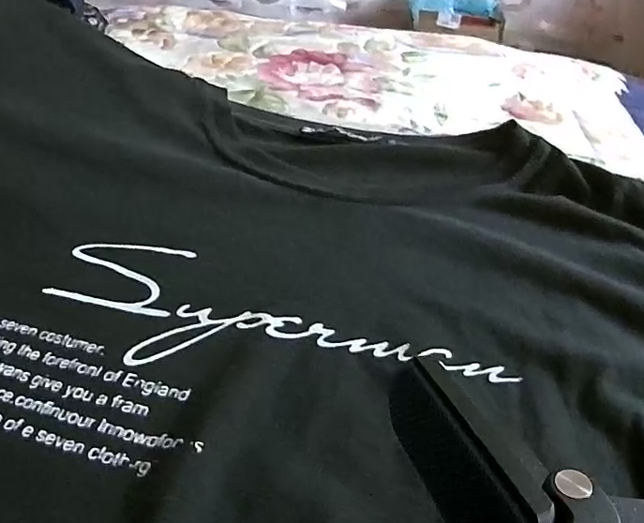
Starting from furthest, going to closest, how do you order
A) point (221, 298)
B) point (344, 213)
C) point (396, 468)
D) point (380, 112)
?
point (380, 112), point (344, 213), point (221, 298), point (396, 468)

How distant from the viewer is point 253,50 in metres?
1.265

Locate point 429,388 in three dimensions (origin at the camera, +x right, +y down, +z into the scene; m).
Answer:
(0.022, 0.024, 0.110)

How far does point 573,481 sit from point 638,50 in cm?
233.8

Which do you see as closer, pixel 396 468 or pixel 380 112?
pixel 396 468

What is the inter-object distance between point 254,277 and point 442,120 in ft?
2.748

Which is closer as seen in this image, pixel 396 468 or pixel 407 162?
pixel 396 468

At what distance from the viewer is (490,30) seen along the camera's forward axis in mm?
1773

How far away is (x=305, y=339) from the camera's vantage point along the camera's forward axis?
267 mm

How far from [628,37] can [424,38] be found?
1.092m

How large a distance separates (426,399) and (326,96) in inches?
40.96

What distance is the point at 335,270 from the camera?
304 millimetres

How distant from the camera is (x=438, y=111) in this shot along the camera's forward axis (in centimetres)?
107.5

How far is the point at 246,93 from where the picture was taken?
1.081 m

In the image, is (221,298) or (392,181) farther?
(392,181)

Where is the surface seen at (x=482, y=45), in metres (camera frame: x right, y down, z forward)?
(0.435, -0.523, 1.396)

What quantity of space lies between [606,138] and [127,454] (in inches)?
43.71

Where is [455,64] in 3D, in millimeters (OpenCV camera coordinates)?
(323, -431, 1272)

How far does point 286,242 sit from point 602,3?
2083mm

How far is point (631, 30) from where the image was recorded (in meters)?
1.883

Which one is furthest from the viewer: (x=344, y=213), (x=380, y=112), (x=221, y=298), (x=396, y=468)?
(x=380, y=112)

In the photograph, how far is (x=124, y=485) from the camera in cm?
19.7

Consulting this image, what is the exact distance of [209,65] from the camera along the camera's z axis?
1.185 meters
